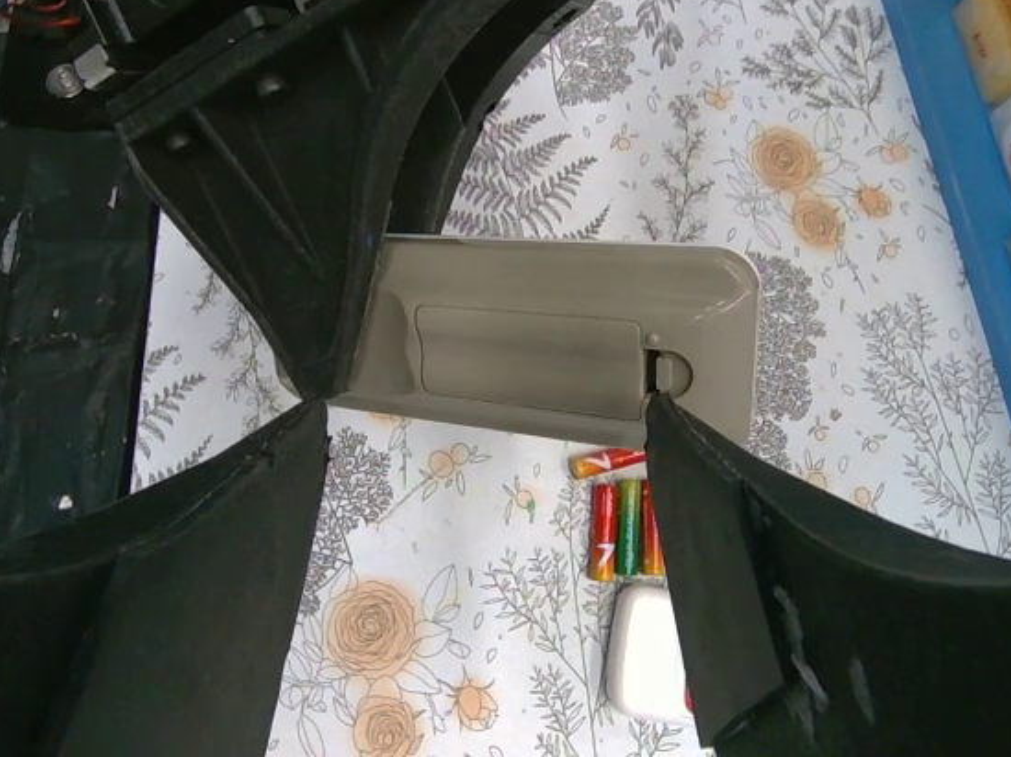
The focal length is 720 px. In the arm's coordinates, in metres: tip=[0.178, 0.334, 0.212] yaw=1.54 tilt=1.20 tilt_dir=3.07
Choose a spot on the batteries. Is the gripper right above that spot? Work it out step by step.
Batteries: at (622, 526)
Where the gripper would land: (445, 501)
Gap right in the picture: about 0.080 m
Gap up in the picture: about -0.012 m
Picture right, in the arm's axes = (cos(yaw), sin(yaw)) = (cos(1.54), sin(1.54)) = (0.031, 1.000)
Picture up, in the arm's axes = (-sin(yaw), cos(yaw)) = (-1.000, 0.031)
Move = gap right * picture right + gap up * picture up = 0.080 * (0.031, 1.000) + (-0.012) * (-1.000, 0.031) = (0.014, 0.080) m
Target = tip + move = (0.178, 0.334) + (0.014, 0.080) = (0.192, 0.414) m
Distance to move = sqrt(0.014^2 + 0.080^2) = 0.081 m
Lined up (within 0.02 m)? 0.081 >= 0.02, so no
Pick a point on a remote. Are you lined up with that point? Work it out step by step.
Remote: at (714, 318)
Where the gripper would land: (445, 501)
Gap right in the picture: about 0.047 m
Gap up in the picture: about 0.019 m
Picture right, in the arm's axes = (cos(yaw), sin(yaw)) = (cos(1.54), sin(1.54)) = (0.031, 1.000)
Picture up, in the arm's axes = (-sin(yaw), cos(yaw)) = (-1.000, 0.031)
Move = gap right * picture right + gap up * picture up = 0.047 * (0.031, 1.000) + 0.019 * (-1.000, 0.031) = (-0.018, 0.048) m
Target = tip + move = (0.178, 0.334) + (-0.018, 0.048) = (0.160, 0.382) m
Distance to move = sqrt((-0.018)^2 + 0.048^2) = 0.051 m
Lined up (within 0.02 m)? 0.051 >= 0.02, so no
